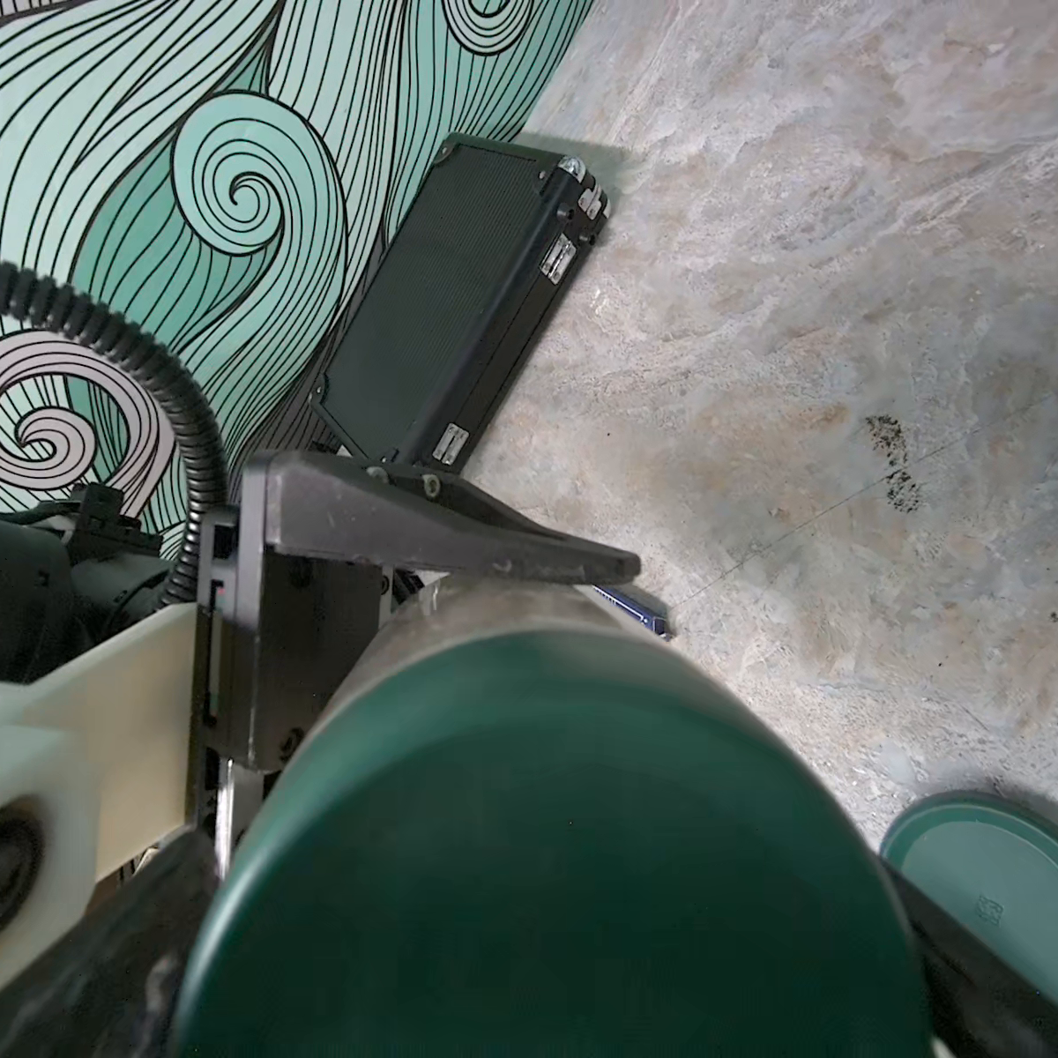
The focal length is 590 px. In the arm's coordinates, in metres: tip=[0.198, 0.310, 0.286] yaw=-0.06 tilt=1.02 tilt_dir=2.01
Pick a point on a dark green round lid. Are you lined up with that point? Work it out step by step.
Dark green round lid: pixel (985, 857)
Spot straight below the gripper: (845, 809)
Offset right in the picture ≈ 0.053 m
Offset up in the picture ≈ -0.016 m
Picture right, in the arm's axes = (cos(yaw), sin(yaw)) = (cos(-0.06), sin(-0.06)) = (0.998, -0.060)
Picture up, in the arm's axes = (-sin(yaw), cos(yaw)) = (0.060, 0.998)
Move = offset right · picture right + offset up · picture up = 0.053 · (0.998, -0.060) + (-0.016) · (0.060, 0.998) = (0.052, -0.019) m
Goal = tip + move = (0.198, 0.310) + (0.052, -0.019) = (0.250, 0.291) m
Distance to move = √(0.052² + (-0.019)²) = 0.055 m
Lined up (within 0.02 m)? 0.055 ≥ 0.02, so no
